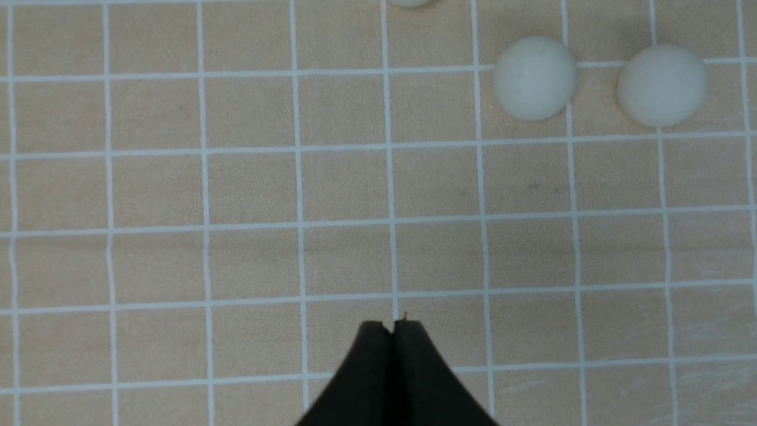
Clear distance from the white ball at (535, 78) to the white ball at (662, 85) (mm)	27
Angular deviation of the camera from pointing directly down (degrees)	4
